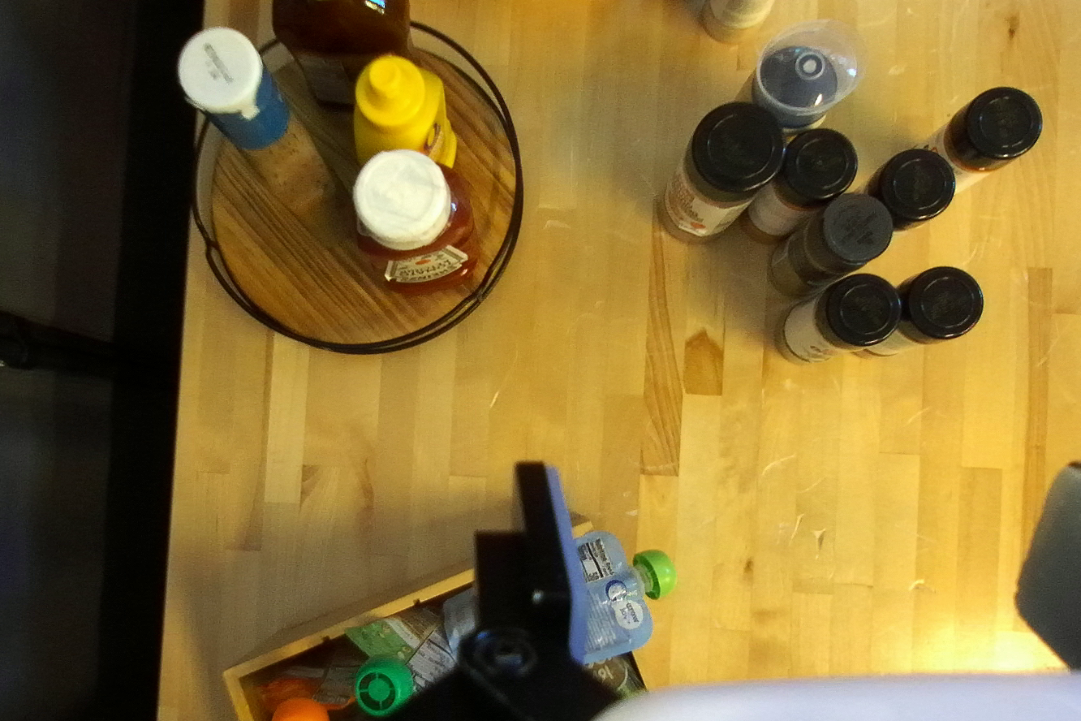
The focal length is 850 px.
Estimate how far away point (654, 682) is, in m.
0.623
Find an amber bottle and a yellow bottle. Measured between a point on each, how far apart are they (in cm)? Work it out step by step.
Amber bottle: at (342, 15), depth ≈ 49.5 cm
Yellow bottle: at (401, 98), depth ≈ 48.3 cm
Offset across the image ≈ 6.4 cm
Depth offset = 49.5 − 48.3 = 1.2 cm
Total distance = √(offset across the image² + depth offset²) = √(6.4² + 1.2²) = 6.5 cm
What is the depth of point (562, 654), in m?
0.105
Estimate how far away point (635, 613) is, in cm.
51.9
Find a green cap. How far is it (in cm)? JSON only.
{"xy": [385, 679], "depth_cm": 48.0}
